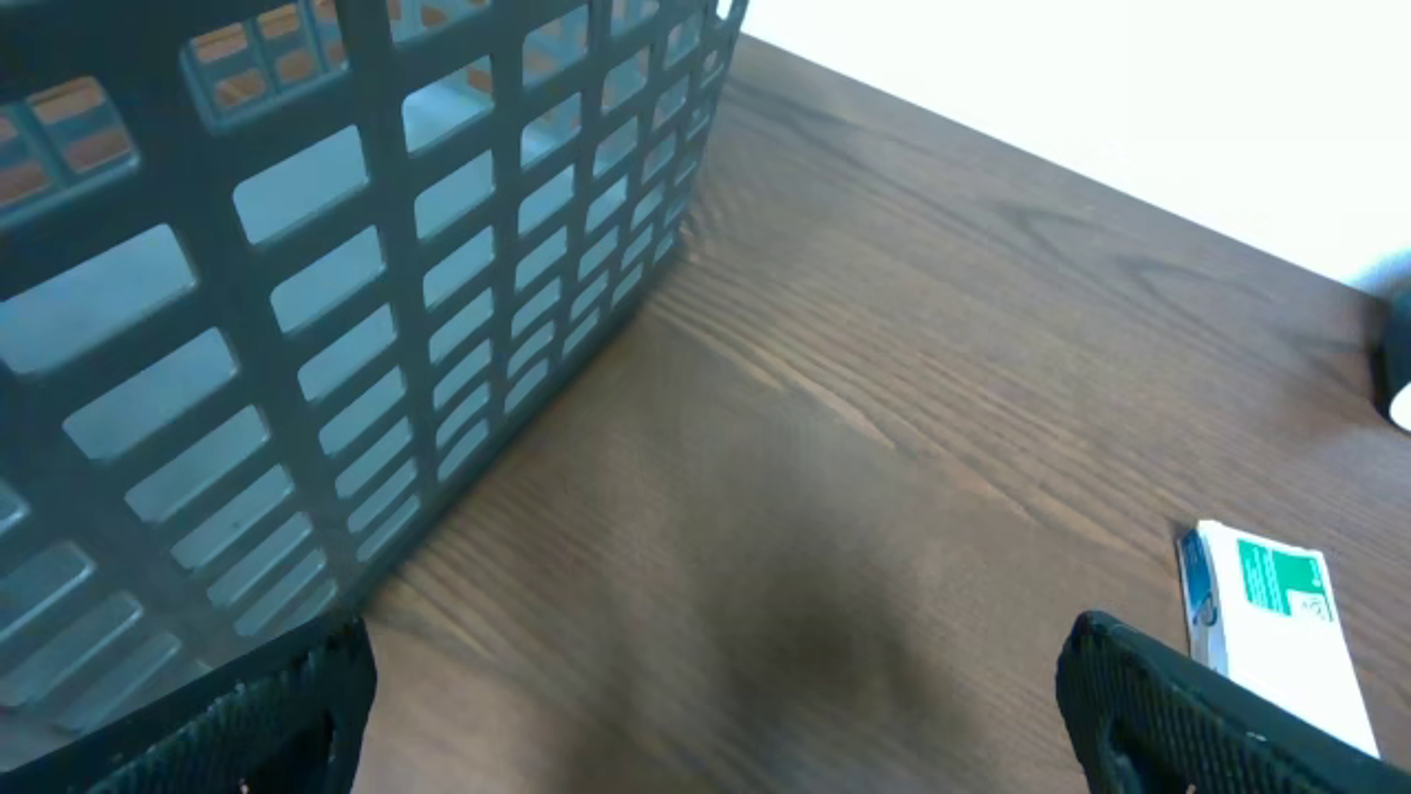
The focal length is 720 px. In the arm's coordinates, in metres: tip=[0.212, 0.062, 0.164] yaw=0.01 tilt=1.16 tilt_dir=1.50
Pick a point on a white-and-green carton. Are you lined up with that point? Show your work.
White-and-green carton: at (1262, 607)
Going straight down, the gripper lands: below the picture
Gap right in the picture ≈ 0.262 m
Gap up in the picture ≈ 0.090 m
Picture right, in the arm's axes = (cos(yaw), sin(yaw)) = (cos(0.01), sin(0.01)) = (1.000, 0.010)
Picture up, in the arm's axes = (-sin(yaw), cos(yaw)) = (-0.010, 1.000)
Move = gap right × picture right + gap up × picture up = 0.262 × (1.000, 0.010) + 0.090 × (-0.010, 1.000) = (0.261, 0.093) m
Target = tip + move = (0.212, 0.062) + (0.261, 0.093) = (0.473, 0.155) m
Distance to move = √(0.261² + 0.093²) = 0.277 m
Lined up (within 0.02 m)? 0.277 ≥ 0.02, so no
